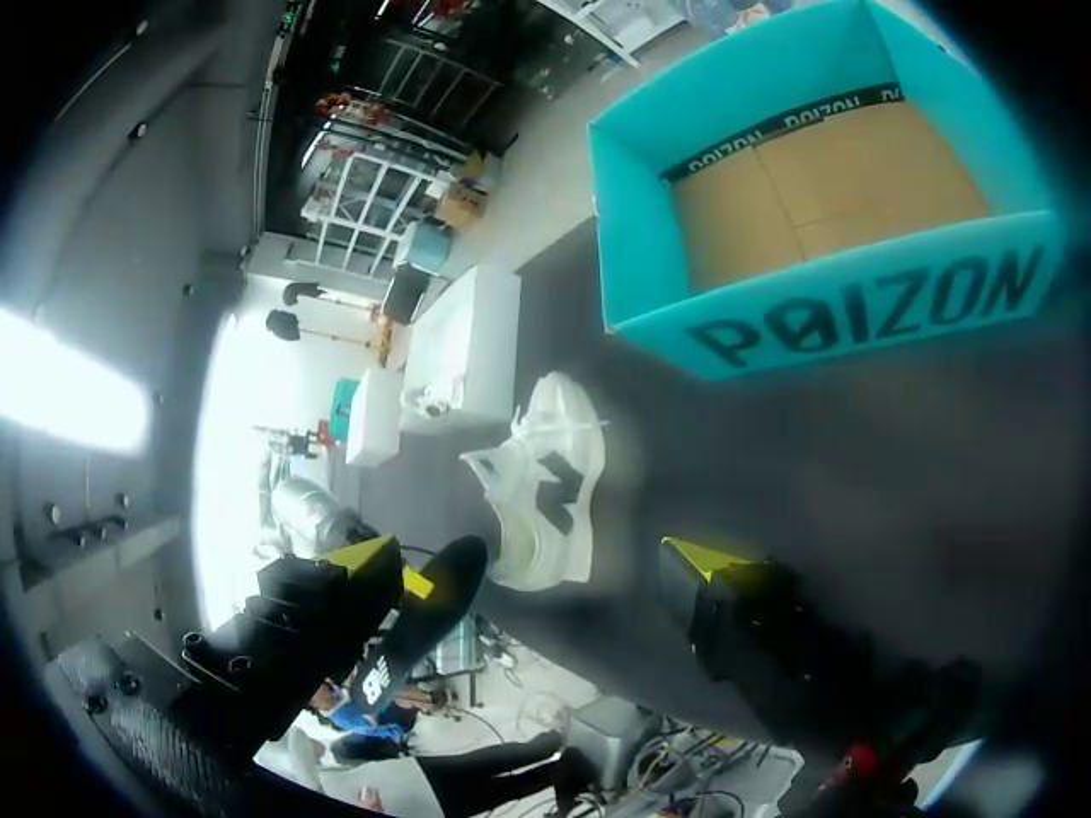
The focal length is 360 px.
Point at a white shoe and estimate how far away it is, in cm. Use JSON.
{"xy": [539, 478], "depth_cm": 41.7}
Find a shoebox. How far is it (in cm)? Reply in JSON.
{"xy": [740, 256], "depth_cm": 31.1}
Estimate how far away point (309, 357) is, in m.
3.926
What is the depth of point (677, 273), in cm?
34.5
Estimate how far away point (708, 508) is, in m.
0.321
